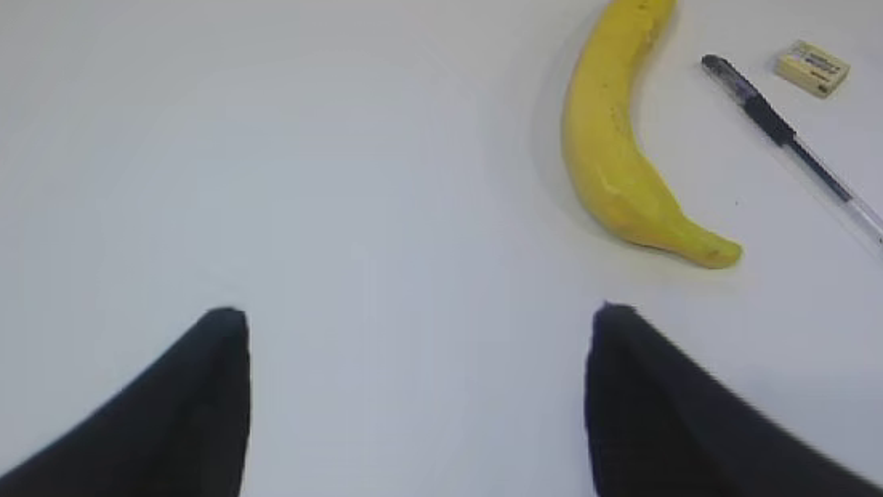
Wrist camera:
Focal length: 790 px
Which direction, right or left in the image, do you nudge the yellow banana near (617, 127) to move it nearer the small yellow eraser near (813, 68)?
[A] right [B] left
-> A
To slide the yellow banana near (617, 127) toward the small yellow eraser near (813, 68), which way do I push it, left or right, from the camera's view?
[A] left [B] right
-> B
